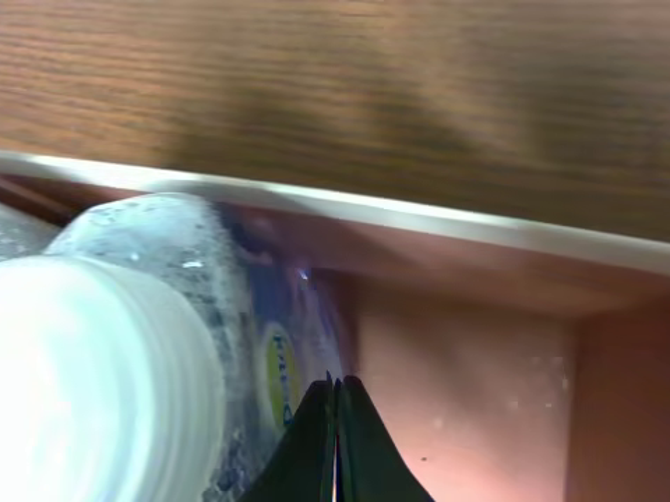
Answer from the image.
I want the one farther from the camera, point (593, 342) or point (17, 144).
point (17, 144)
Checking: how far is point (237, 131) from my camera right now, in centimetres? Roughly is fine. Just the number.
20
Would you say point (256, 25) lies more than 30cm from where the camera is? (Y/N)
N
